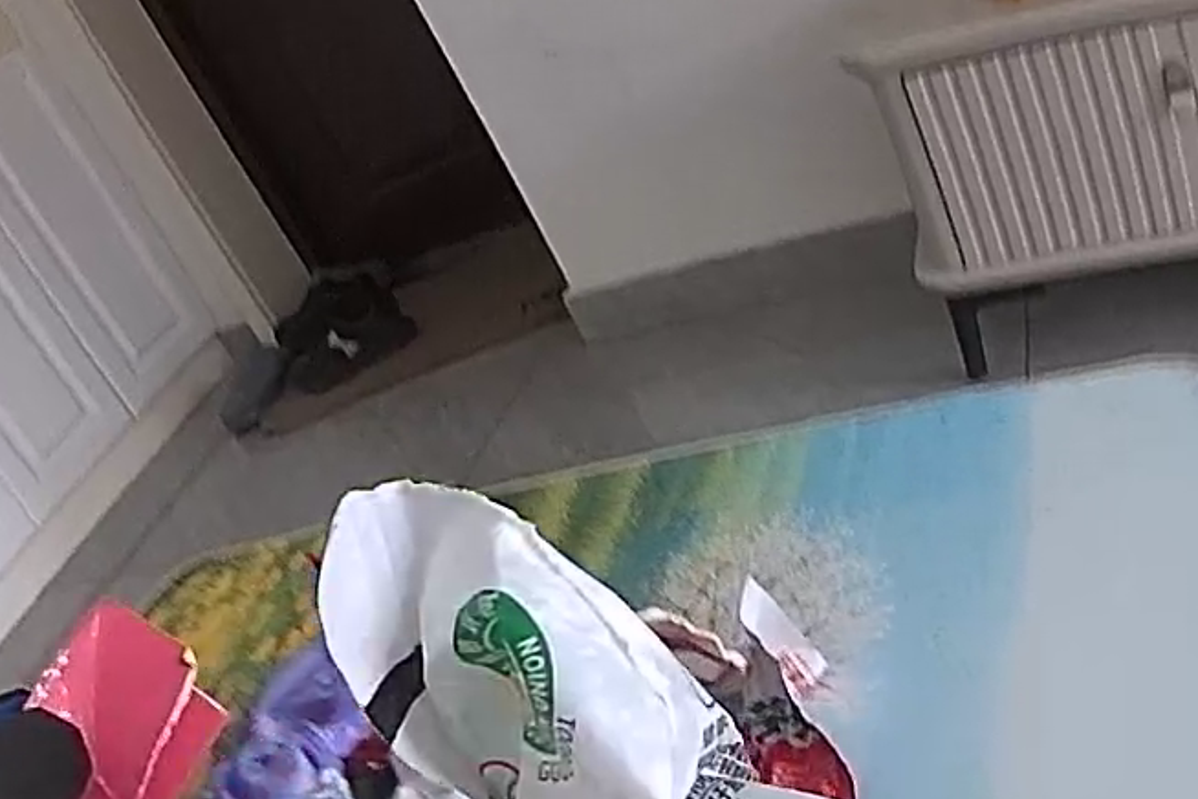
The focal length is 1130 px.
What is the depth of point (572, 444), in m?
1.553
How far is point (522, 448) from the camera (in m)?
1.606
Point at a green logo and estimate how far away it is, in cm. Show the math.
Location: (493, 633)
Edge pixels: (467, 601), (556, 715)
Size in pixels = √((556 - 467)² + (715 - 601)²) = 145 px
Real size ≈ 1.4 cm
Depth = focal length × real size / size in pixels = 1130 × 1.4 / 145 = 10.9 cm
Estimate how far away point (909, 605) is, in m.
0.362
